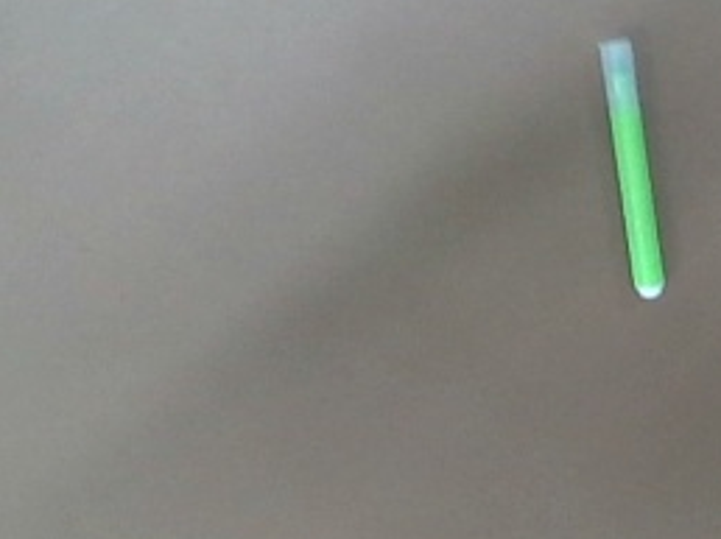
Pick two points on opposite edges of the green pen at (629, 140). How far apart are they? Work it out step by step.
Real size ≈ 13.4 cm
Edge pixels: (615, 39), (651, 296)
Size in pixels = √((651 − 615)² + (296 − 39)²) = 260 px
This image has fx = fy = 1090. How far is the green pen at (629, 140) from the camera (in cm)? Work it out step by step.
Depth = focal length × real size ÷ size in pixels = 1090 × 13.4 ÷ 260 = 56.2 cm
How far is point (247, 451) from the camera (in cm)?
57.1
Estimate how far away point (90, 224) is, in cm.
52.9
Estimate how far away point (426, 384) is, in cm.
57.0
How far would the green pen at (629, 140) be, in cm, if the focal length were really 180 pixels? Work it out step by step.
Depth = focal length × real size ÷ size in pixels = 180 × 13.4 ÷ 260 = 9.3 cm
